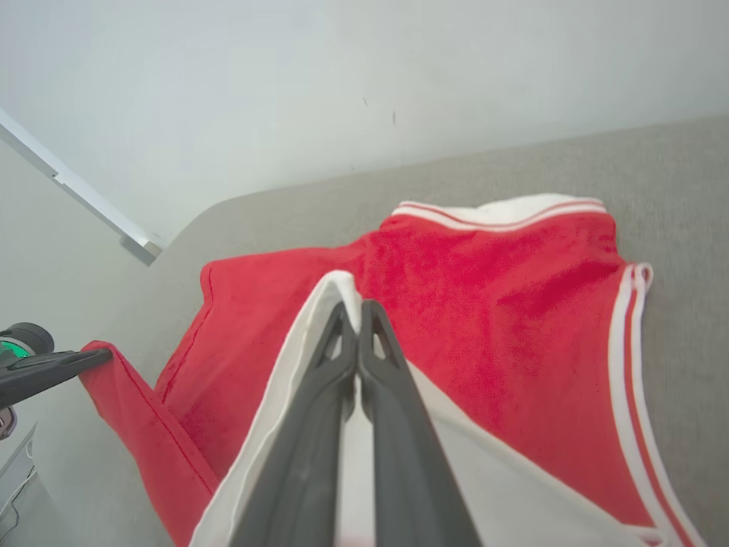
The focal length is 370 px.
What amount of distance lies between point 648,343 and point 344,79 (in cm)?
47.6

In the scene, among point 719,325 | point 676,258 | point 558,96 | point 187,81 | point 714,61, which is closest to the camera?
point 719,325

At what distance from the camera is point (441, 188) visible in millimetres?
357

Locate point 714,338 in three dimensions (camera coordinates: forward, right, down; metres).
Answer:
(0.163, 0.163, 0.030)

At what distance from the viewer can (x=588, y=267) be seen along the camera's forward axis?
0.207 m

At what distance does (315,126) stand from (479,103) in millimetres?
245

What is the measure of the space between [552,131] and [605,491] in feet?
1.337

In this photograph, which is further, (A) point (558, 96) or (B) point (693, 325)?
(A) point (558, 96)

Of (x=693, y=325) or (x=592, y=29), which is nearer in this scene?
(x=693, y=325)

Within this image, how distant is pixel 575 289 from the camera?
20.9 cm

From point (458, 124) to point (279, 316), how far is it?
1.119 ft

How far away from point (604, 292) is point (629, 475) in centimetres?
9.3

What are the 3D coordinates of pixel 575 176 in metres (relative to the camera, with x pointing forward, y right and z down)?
(0.280, 0.158, -0.072)

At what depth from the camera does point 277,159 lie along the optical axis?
0.659 meters

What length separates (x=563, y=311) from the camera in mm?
205

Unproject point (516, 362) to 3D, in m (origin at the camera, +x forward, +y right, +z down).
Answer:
(0.201, 0.084, 0.049)

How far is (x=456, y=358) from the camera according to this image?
22.1 cm

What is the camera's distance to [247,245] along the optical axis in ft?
1.604

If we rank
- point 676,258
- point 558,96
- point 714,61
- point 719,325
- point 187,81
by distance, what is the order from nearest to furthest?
point 719,325, point 676,258, point 714,61, point 558,96, point 187,81

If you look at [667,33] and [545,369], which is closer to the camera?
[545,369]

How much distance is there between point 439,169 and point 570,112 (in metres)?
0.171

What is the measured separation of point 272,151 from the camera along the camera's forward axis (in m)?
0.652

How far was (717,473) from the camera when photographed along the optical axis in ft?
0.433
